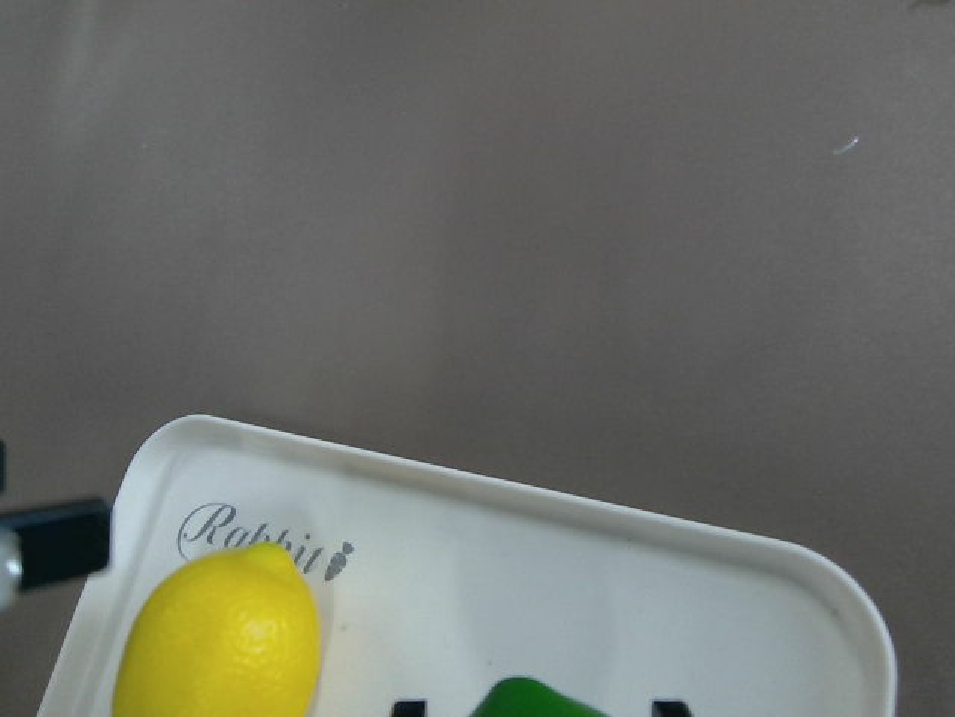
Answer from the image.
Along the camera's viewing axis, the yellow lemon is 22.6 cm out.
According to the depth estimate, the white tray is 26.5 cm from the camera.
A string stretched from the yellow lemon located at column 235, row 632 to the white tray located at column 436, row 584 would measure 7.5 cm.
